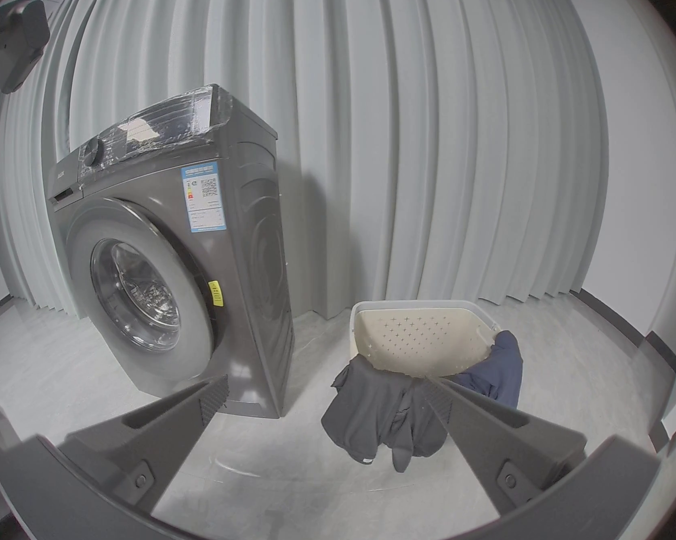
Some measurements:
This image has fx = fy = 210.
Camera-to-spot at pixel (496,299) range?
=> I'd estimate 43.9 inches.
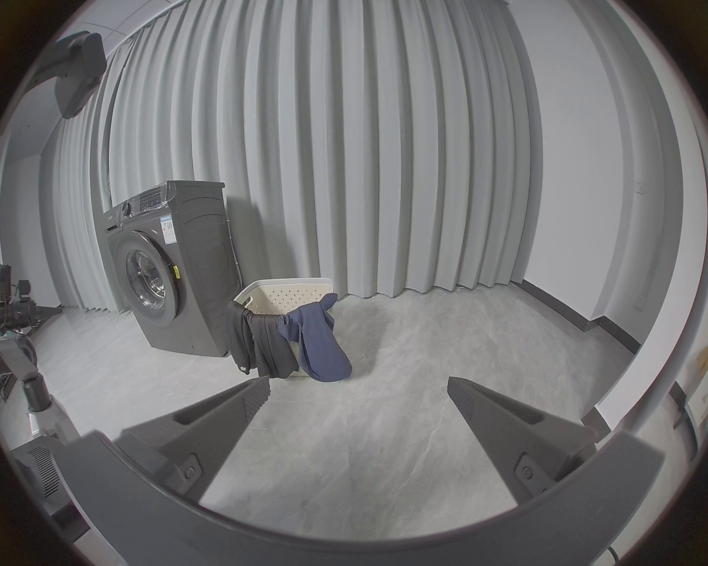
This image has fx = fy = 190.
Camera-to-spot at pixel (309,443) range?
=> I'd estimate 19.6 inches.
